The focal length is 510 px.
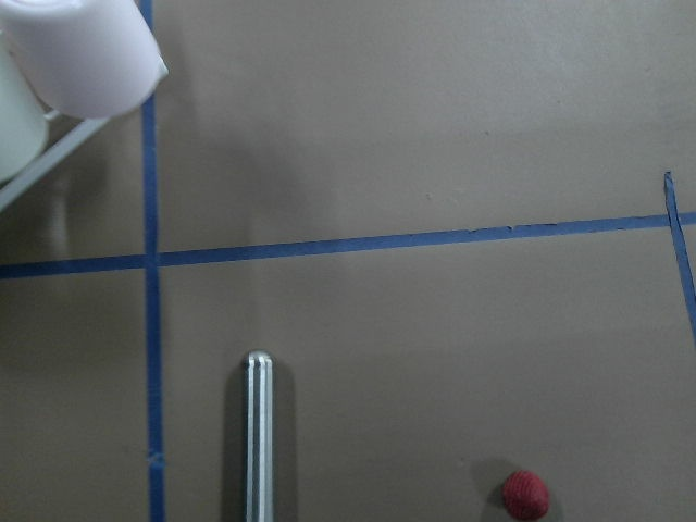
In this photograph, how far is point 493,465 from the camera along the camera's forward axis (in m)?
0.353

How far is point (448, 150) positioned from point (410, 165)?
3.3 cm

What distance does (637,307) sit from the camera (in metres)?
0.382

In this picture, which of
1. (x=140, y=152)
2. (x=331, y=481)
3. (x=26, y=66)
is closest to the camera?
(x=26, y=66)

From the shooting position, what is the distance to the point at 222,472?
0.338 m

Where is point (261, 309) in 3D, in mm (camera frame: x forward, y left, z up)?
(359, 62, -32)

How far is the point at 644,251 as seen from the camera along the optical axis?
39.0 centimetres

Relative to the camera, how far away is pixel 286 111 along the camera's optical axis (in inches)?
15.23

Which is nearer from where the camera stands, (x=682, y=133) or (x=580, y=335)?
(x=580, y=335)

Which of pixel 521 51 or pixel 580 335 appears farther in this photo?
pixel 521 51

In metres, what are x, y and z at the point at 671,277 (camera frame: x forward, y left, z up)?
(0.388, -0.249, -0.011)

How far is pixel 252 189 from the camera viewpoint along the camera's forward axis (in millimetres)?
374

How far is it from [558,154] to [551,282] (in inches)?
4.03

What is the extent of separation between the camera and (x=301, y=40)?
0.398m

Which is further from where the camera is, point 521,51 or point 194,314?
point 521,51

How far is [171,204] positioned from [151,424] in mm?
153

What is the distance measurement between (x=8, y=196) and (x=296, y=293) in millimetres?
214

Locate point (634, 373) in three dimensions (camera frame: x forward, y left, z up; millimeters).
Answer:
(372, -211, -81)

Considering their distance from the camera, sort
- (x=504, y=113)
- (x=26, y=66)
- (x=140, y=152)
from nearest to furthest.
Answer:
(x=26, y=66), (x=140, y=152), (x=504, y=113)

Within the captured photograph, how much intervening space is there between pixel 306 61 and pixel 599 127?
0.788 ft

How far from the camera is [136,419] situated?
1.114 ft

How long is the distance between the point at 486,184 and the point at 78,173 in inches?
11.90

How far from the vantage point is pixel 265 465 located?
1.065ft
